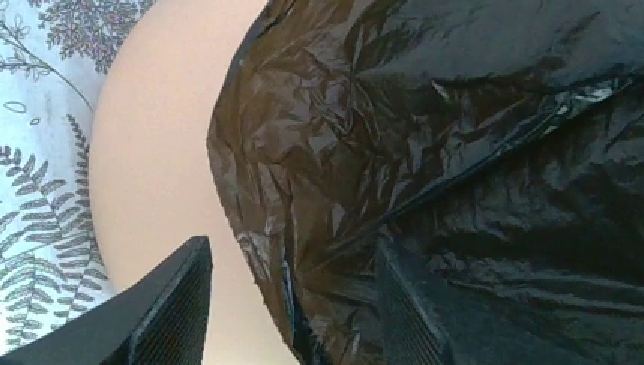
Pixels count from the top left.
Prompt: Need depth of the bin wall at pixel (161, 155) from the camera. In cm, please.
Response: 22.1cm

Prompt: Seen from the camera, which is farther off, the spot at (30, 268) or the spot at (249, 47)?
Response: the spot at (30, 268)

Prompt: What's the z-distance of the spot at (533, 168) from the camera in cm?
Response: 12.8cm

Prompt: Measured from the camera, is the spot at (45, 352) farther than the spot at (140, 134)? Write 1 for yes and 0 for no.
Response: 0

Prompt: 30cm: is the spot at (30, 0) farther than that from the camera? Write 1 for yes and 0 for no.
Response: 0

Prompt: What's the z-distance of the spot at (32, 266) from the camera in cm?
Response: 24.2cm

